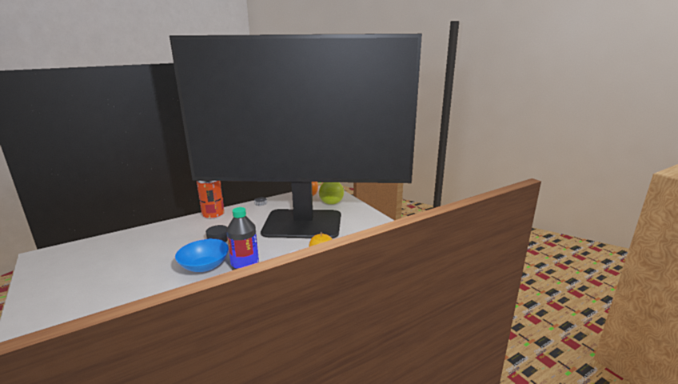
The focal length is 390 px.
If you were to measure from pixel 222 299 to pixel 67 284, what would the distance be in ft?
2.097

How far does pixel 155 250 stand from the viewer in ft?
3.309

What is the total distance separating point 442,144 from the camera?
109.76 inches

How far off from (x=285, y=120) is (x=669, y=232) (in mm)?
1522

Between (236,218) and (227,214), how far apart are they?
0.346 meters

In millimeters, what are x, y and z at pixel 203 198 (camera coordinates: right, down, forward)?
(-400, 18, 1144)

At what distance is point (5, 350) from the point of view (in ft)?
1.163

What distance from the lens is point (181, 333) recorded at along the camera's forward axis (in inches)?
17.29

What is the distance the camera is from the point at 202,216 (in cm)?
118.0

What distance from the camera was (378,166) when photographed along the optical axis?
105.0 cm

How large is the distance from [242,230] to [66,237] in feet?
2.614

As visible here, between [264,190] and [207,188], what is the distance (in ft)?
1.567

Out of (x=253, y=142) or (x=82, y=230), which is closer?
(x=253, y=142)

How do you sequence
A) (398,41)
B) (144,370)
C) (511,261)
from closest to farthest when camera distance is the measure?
(144,370)
(511,261)
(398,41)

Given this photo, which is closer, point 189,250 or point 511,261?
point 511,261

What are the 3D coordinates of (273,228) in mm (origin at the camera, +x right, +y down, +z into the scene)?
(-186, 102, 1093)

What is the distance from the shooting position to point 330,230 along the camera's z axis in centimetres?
107.7

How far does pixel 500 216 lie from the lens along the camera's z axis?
70.4 centimetres

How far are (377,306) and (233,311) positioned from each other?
23.5 cm

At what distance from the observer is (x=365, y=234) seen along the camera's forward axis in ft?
1.807

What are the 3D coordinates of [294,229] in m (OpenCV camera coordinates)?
(-0.124, 0.104, 1.087)

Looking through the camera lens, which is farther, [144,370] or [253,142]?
[253,142]

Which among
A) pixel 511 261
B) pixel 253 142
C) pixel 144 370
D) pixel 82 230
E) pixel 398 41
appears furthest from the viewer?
pixel 82 230
